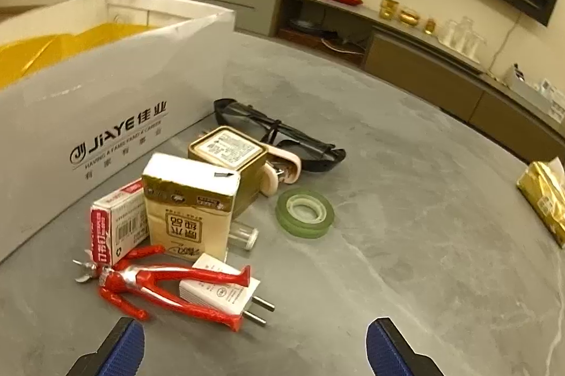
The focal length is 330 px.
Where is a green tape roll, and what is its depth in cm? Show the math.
Position in the image: (304, 212)
Opposite edges: (276, 205), (333, 222)
Size in pixels = √((333 - 276)² + (222 - 205)²) = 59 px
Physical size ≈ 4.9 cm
Distance from the camera = focal length × physical size / size in pixels = 330 × 4.9 / 59 = 27.4 cm
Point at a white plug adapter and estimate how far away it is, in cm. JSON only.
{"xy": [227, 293], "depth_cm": 19.5}
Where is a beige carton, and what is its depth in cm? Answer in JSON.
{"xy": [189, 210], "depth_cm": 18.8}
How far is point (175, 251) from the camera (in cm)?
22.2
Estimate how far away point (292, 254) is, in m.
0.25
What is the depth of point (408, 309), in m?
0.23
